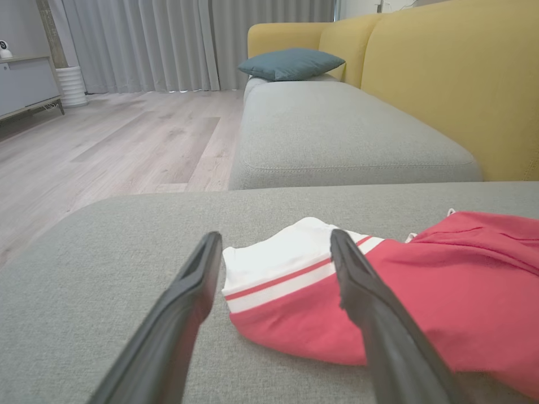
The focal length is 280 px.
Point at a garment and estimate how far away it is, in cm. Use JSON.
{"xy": [514, 285], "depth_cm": 16.8}
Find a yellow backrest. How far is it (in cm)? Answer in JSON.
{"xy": [509, 71], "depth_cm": 56.3}
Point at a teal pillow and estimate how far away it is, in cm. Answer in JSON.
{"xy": [295, 64], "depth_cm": 151.0}
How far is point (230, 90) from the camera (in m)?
3.40
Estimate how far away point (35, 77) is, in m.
2.13
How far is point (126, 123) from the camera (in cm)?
214.4
